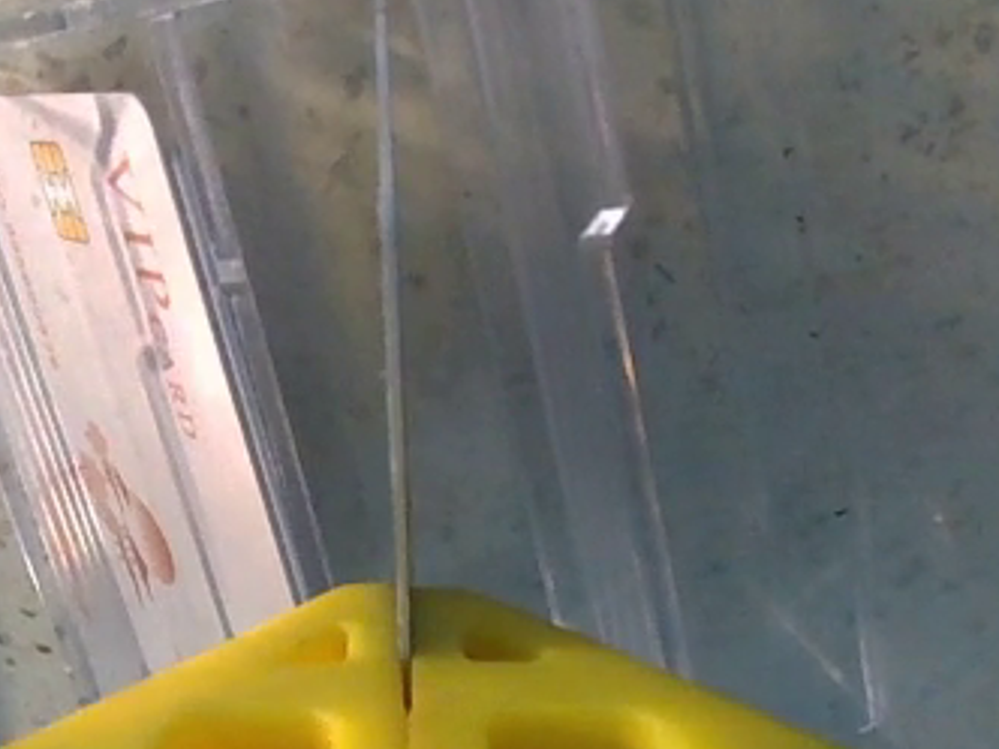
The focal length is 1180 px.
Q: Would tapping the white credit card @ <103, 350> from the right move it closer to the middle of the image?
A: no
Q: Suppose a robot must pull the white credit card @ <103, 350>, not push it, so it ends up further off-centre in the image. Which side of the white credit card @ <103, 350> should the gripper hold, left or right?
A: left
